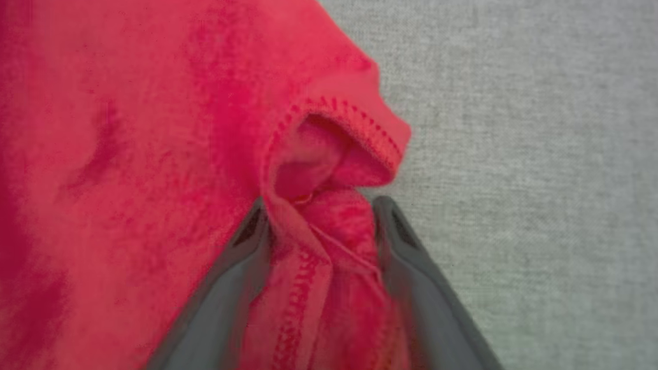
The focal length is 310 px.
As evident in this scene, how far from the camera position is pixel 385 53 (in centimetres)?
11.0

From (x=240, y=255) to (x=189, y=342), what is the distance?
0.080 feet

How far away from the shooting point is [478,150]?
0.101 m

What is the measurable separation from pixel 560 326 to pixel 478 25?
10.3cm

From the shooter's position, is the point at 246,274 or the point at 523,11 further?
the point at 523,11

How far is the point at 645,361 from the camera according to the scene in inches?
3.38

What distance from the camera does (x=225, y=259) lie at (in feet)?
0.258

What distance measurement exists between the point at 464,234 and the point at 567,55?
0.250ft

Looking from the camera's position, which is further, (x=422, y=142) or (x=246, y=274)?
(x=422, y=142)

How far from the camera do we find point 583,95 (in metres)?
0.105

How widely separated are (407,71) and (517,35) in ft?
0.141

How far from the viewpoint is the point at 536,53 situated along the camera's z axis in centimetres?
10.9

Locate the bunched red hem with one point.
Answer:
(330, 152)

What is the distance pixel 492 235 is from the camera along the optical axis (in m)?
0.095

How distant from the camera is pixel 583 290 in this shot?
9.1 centimetres

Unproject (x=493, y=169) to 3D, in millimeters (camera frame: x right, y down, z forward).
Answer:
(53, -5, 100)

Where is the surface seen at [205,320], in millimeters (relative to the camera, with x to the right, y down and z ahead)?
(-26, 29, 66)

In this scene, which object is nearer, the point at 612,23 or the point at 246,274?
the point at 246,274
